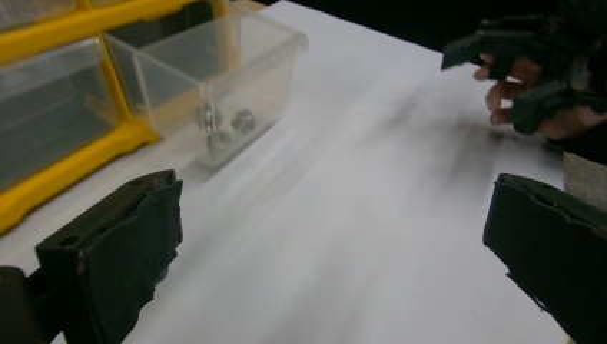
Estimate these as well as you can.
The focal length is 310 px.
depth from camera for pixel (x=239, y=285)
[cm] Roughly 21.7 cm
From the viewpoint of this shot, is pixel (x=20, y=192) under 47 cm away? Yes
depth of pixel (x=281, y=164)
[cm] Roughly 30.0 cm
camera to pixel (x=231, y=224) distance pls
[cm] Roughly 24.9 cm
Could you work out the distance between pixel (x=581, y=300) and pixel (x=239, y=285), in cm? Roughly 19.1 cm
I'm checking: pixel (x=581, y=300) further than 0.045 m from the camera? Yes
